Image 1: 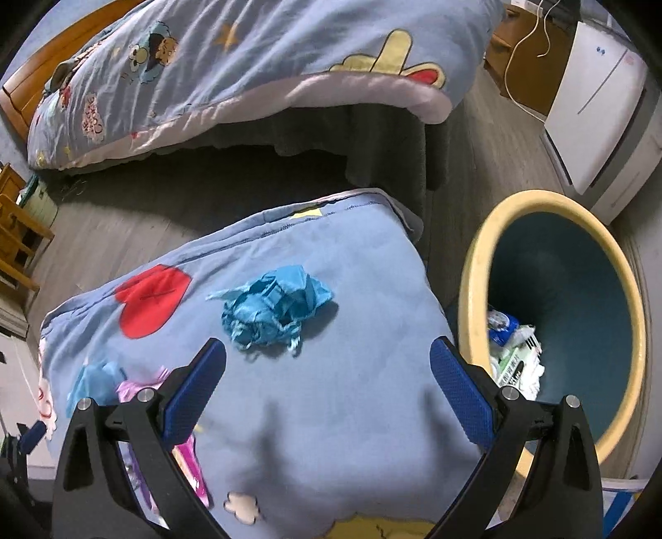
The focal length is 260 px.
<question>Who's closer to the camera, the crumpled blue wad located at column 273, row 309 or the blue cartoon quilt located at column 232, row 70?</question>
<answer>the crumpled blue wad</answer>
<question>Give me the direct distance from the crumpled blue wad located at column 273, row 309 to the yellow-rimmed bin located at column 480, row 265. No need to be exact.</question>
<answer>136mm</answer>
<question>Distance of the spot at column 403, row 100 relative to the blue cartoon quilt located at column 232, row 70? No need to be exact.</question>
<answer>215mm</answer>
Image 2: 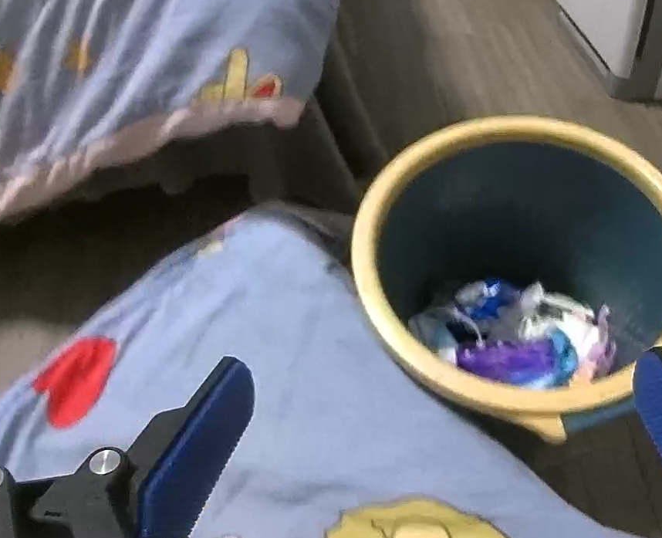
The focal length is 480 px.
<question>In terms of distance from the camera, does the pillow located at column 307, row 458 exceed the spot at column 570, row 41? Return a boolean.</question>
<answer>false</answer>
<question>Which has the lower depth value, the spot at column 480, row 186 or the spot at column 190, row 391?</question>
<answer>the spot at column 190, row 391</answer>
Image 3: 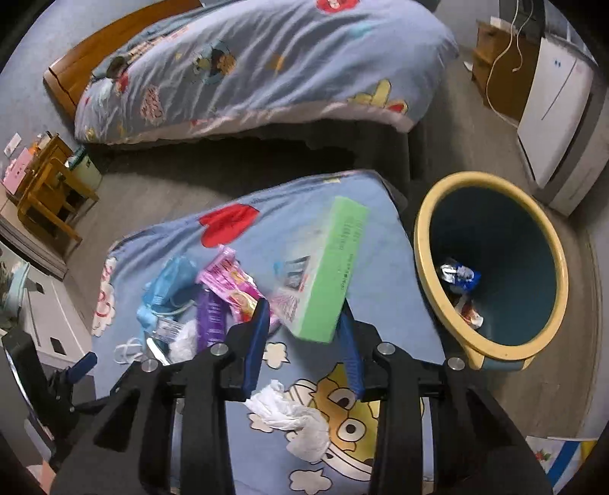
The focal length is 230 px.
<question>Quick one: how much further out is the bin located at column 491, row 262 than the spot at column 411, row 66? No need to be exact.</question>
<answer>135mm</answer>
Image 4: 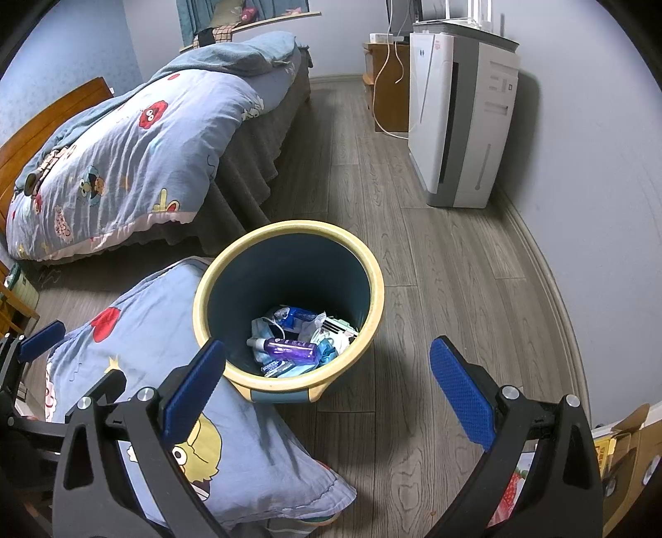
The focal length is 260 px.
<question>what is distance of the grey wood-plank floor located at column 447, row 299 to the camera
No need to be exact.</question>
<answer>581mm</answer>
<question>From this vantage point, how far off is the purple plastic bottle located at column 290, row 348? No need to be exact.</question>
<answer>410mm</answer>
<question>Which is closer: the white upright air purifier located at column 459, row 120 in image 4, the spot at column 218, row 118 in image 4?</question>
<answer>the spot at column 218, row 118 in image 4</answer>
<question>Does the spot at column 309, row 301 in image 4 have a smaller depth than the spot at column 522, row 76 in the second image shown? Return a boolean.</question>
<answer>true</answer>
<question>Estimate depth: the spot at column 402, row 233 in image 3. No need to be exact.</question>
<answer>270mm</answer>
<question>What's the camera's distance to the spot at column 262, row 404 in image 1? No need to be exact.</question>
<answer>152mm</answer>
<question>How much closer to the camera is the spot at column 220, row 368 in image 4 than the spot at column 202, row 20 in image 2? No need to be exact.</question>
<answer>230mm</answer>
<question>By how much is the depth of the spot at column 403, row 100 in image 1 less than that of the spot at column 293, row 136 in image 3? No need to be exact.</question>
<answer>375mm</answer>
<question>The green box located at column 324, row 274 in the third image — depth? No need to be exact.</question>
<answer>109mm</answer>
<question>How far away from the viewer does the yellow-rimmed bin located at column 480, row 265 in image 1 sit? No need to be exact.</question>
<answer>146mm</answer>
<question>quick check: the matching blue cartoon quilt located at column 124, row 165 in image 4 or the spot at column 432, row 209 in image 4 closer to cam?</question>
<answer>the matching blue cartoon quilt located at column 124, row 165 in image 4</answer>
